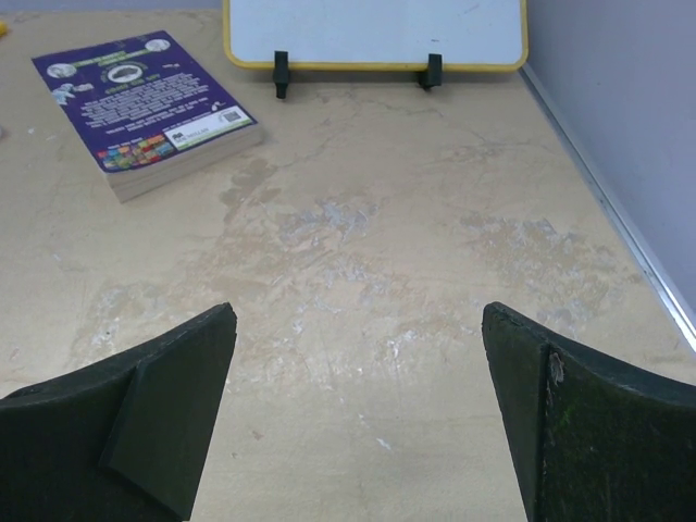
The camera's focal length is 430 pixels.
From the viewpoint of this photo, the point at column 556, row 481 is 9.4 centimeters away.
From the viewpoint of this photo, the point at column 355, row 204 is 34.1 centimeters away.
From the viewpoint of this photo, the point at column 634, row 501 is 7.1 centimeters away.
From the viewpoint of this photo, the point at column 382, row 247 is 31.8 centimeters away.
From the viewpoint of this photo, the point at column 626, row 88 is 36.7 centimeters away.
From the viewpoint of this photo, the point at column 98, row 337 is 26.8 centimeters away.
